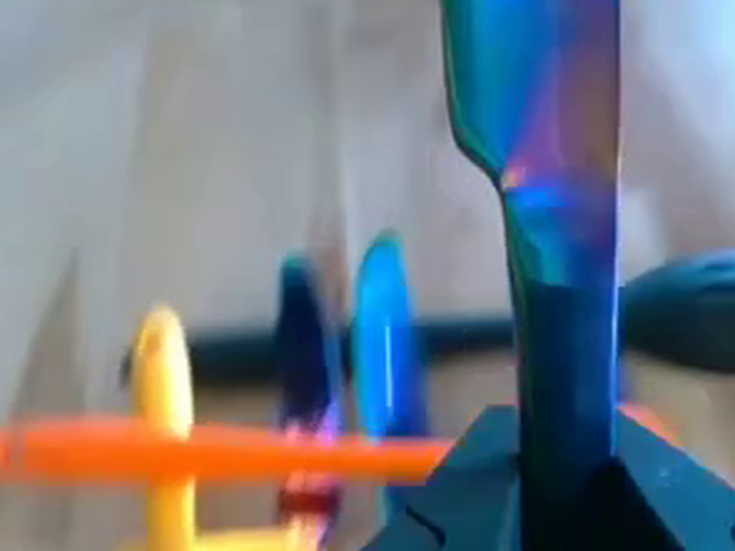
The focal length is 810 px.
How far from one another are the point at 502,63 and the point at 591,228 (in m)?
0.02

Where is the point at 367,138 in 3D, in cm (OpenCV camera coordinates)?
(0.1, -6.1, 36.8)

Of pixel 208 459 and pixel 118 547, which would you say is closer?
pixel 208 459

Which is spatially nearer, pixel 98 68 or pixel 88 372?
pixel 88 372

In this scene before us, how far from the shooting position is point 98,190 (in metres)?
0.35

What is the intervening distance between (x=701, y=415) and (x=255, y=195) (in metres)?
0.20

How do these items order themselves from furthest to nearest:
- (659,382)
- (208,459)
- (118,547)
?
(659,382) > (118,547) > (208,459)

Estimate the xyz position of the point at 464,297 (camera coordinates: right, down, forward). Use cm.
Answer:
(4.0, 0.9, 32.0)

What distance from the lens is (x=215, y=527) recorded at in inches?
10.80

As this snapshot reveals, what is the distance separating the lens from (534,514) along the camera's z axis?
0.08 meters

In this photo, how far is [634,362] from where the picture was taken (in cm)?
30.2

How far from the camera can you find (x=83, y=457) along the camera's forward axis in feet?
0.80

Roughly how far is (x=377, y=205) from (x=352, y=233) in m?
0.02

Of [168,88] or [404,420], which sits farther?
[168,88]

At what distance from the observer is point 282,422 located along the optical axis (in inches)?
11.23

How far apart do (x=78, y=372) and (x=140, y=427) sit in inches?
2.72

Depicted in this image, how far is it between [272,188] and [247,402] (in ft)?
0.33

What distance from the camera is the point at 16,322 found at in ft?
1.05

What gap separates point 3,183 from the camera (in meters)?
0.36

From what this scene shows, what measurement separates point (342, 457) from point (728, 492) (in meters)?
0.18

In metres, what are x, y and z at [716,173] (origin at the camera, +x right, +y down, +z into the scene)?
(0.160, -0.047, 0.353)

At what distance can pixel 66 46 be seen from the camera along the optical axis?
404 millimetres

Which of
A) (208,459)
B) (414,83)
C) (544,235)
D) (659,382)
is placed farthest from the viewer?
(414,83)
